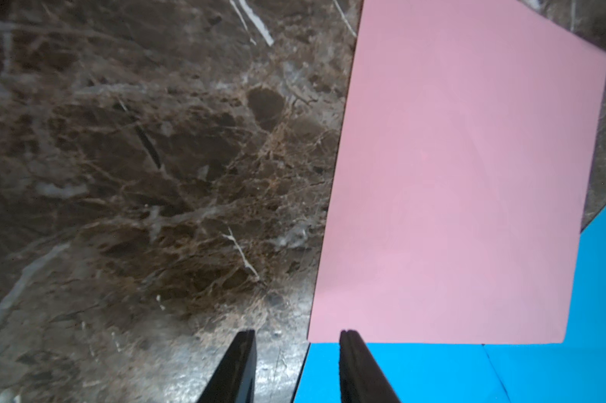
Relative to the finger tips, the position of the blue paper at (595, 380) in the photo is lower.
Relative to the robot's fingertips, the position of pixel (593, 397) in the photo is lower.
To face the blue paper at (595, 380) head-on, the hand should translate 222 mm right and 112 mm down.
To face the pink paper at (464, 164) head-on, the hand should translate 95 mm right and 38 mm up.
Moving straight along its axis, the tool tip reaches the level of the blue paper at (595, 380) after 50 mm.
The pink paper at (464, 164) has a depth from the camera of 145 mm.
